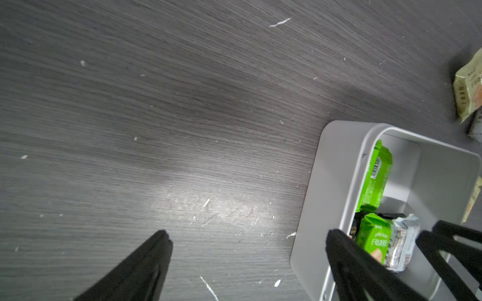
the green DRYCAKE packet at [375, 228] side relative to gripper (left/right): Right
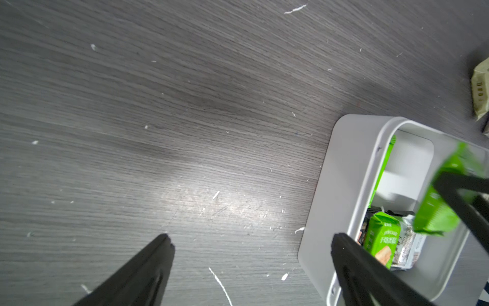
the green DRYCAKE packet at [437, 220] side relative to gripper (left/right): Right
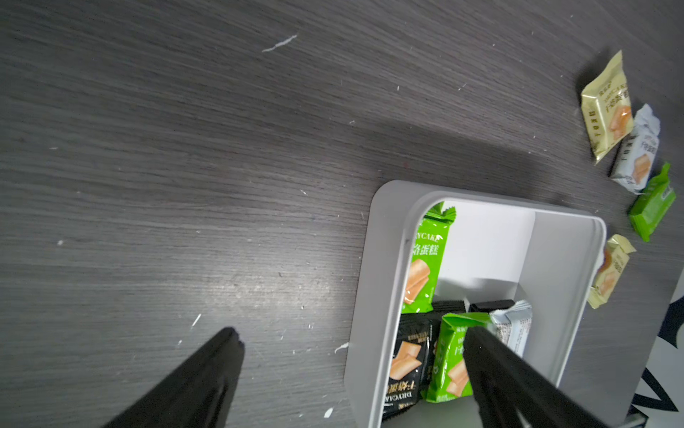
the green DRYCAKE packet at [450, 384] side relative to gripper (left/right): Right
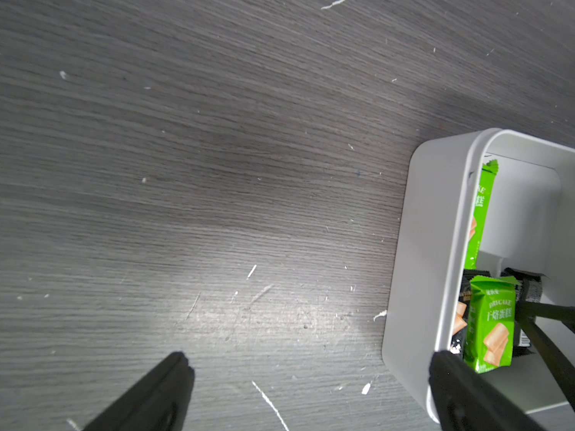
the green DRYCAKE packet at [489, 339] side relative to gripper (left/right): Right
